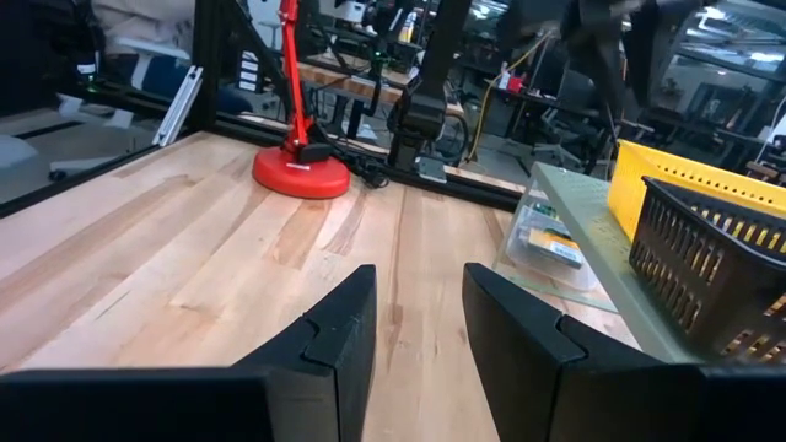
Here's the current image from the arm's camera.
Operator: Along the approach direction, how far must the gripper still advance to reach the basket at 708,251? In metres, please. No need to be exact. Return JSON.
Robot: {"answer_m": 0.06}
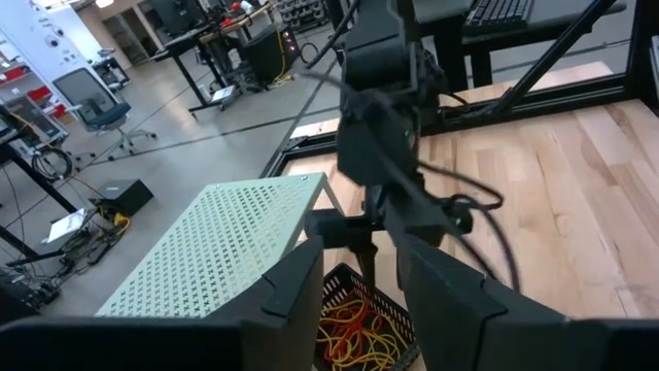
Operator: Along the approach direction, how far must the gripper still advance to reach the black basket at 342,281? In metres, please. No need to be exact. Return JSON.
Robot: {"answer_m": 0.30}
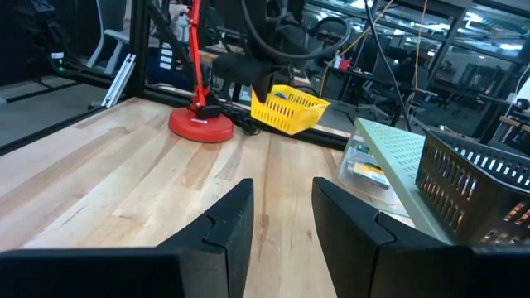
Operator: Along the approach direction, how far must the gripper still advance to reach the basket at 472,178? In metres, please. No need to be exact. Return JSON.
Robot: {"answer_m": 0.06}
